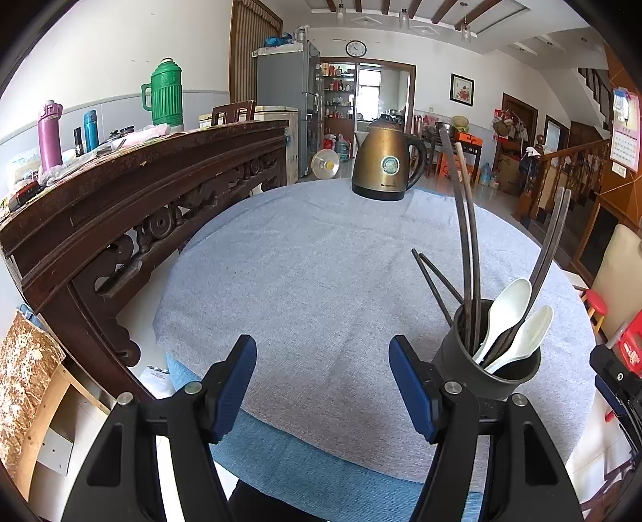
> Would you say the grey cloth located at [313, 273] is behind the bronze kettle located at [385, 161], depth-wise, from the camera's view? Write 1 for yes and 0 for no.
0
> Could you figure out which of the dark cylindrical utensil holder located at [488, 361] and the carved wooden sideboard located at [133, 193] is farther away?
carved wooden sideboard
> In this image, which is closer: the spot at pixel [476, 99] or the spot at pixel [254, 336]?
spot at pixel [254, 336]
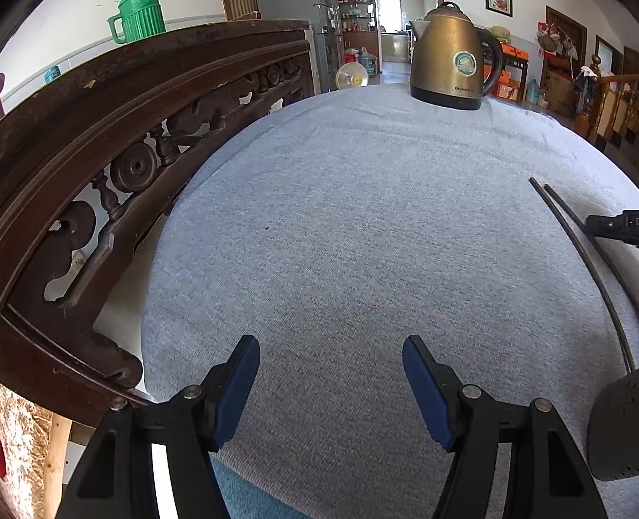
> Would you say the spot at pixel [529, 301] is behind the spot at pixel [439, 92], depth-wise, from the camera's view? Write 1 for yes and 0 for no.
0
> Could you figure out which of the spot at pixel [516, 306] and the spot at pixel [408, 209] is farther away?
spot at pixel [408, 209]
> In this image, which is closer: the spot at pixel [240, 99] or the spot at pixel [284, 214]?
spot at pixel [284, 214]
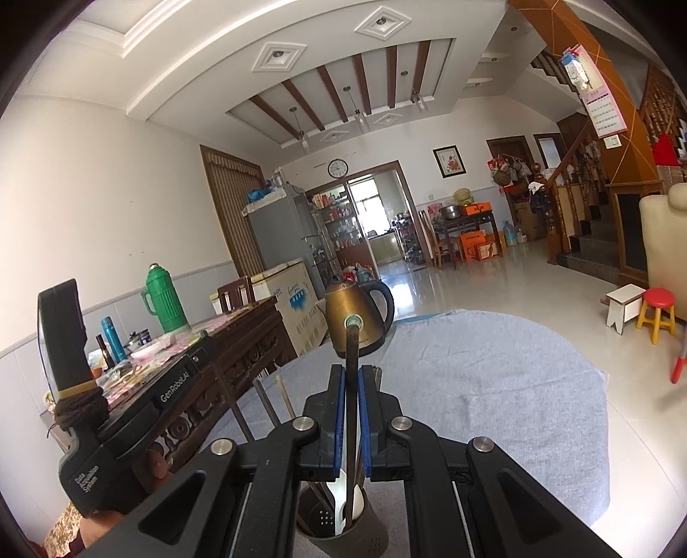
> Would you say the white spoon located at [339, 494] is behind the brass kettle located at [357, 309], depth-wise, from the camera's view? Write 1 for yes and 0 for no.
0
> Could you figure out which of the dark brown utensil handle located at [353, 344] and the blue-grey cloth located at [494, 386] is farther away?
blue-grey cloth
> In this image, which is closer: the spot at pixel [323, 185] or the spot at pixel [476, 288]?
spot at pixel [476, 288]
